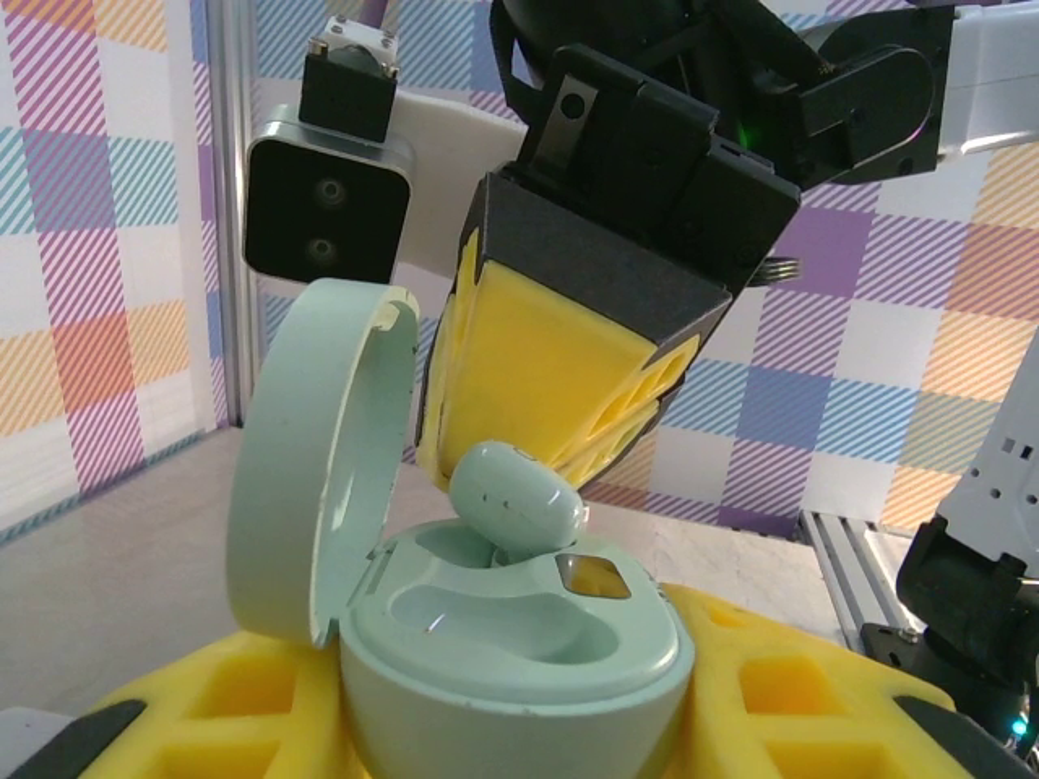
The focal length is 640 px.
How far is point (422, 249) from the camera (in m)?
0.193
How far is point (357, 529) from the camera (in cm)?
9.4
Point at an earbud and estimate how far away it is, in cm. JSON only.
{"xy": [517, 497], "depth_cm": 8.5}
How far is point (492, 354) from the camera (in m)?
0.107
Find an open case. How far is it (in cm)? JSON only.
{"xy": [520, 658], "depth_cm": 5.9}
